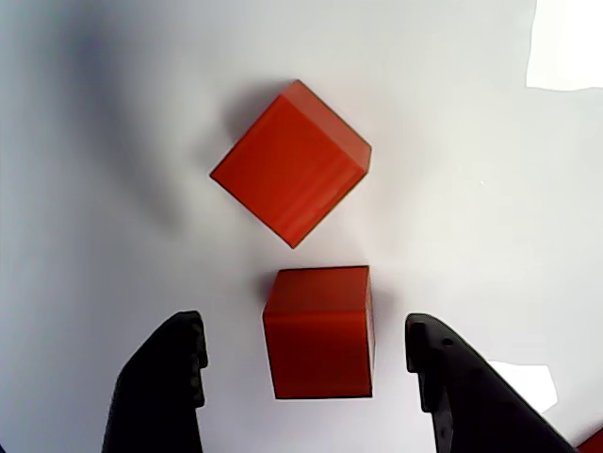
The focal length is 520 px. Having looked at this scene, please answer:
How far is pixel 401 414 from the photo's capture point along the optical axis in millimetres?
122

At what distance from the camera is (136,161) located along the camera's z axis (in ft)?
0.345

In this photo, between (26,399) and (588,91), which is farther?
(26,399)

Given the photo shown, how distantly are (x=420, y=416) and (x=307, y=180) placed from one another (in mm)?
72

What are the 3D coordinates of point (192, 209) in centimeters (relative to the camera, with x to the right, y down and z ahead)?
(-3.2, -0.3, 10.8)

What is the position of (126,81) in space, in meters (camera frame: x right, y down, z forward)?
(-0.046, -0.031, 0.100)

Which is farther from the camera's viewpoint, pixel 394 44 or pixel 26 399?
pixel 26 399

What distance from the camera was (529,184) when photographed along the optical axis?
10.2 cm

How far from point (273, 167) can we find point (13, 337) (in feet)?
0.354

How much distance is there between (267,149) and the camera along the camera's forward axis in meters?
0.084

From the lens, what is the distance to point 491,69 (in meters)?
0.094

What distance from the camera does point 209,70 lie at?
3.86 inches

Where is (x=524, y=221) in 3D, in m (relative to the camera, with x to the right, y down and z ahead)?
(0.039, 0.000, 0.104)

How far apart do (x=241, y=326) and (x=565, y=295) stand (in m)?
0.076

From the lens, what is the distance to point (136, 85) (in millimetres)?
100

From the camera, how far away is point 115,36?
0.096 m

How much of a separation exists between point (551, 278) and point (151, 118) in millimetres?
95

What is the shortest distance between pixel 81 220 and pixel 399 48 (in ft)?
0.271

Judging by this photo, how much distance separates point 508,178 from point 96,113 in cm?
9.1

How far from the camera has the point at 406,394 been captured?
120mm
